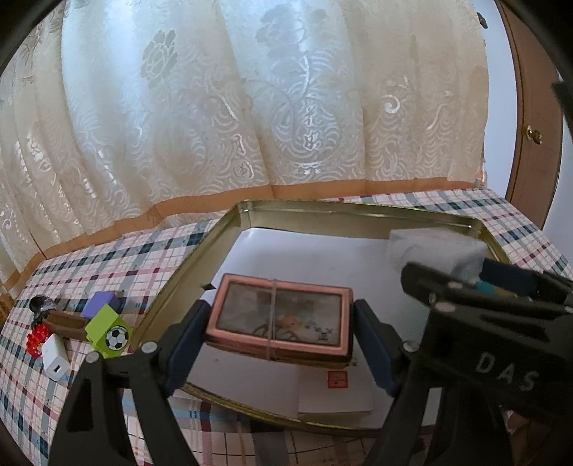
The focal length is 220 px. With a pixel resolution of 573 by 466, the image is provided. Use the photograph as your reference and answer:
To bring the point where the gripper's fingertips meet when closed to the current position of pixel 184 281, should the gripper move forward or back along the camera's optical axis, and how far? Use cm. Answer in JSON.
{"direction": "forward", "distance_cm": 4.0}

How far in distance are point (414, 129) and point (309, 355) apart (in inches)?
13.90

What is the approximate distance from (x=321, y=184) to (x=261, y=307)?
259 millimetres

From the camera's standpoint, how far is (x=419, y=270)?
0.099m

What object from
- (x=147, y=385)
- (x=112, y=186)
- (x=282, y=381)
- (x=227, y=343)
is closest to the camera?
(x=147, y=385)

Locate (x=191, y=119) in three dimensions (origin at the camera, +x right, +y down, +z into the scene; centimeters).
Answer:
(-11.7, -16.5, 23.8)

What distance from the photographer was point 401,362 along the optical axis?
0.064 metres

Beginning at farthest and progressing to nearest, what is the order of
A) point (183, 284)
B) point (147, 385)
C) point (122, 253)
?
point (122, 253) > point (183, 284) > point (147, 385)

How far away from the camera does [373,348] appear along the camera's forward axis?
0.264ft

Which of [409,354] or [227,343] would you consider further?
[227,343]

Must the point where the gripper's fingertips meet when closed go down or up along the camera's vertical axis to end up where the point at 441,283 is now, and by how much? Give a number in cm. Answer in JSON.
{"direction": "up", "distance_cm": 1.7}

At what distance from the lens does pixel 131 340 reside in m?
0.110

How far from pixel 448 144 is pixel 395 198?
15.7cm

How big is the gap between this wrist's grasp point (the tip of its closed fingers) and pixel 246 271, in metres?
0.092

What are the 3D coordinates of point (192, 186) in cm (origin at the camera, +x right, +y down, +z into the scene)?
(-13.4, -9.0, 31.0)

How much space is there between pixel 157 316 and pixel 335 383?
0.129 m

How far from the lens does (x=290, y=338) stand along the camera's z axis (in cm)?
9.5

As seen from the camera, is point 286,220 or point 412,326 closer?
point 412,326

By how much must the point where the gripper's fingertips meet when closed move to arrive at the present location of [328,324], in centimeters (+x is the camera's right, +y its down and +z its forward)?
(2.4, 0.3, -3.1)

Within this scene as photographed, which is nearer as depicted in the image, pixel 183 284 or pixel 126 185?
pixel 183 284

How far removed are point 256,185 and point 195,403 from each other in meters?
0.280

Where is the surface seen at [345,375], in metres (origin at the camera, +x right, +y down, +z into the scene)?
(0.036, 0.072, 0.103)

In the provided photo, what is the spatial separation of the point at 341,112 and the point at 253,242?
20.7 cm

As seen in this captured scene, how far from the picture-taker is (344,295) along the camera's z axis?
10.9 cm

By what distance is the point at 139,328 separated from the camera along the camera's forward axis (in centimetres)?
11.9

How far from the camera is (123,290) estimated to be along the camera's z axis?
0.217m

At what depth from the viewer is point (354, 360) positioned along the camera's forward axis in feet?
0.357
